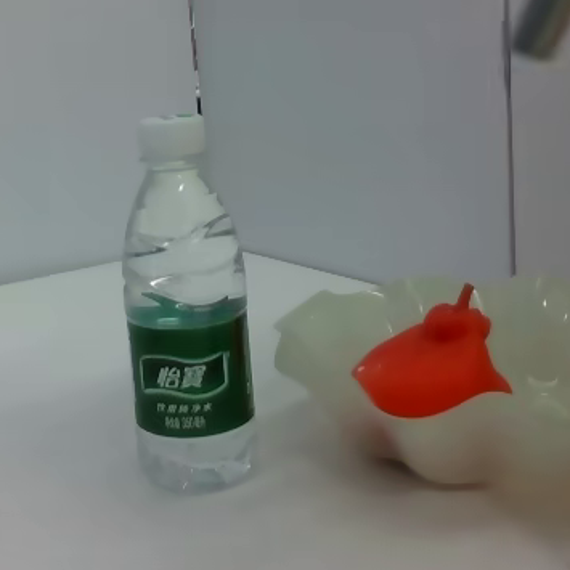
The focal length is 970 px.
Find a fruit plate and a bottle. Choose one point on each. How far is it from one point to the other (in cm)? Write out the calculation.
Fruit plate: at (525, 440), depth ~ 41.1 cm
Bottle: at (182, 256), depth ~ 45.6 cm
Difference in the image plane ~ 16.1 cm
Depth difference = 45.6 - 41.1 = 4.5 cm
Distance = sqrt(difference in the image plane**2 + depth difference**2) = sqrt(16.1**2 + 4.5**2) = 16.7 cm
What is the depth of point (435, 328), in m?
0.485
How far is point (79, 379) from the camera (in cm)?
65.8
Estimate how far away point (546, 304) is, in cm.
57.9
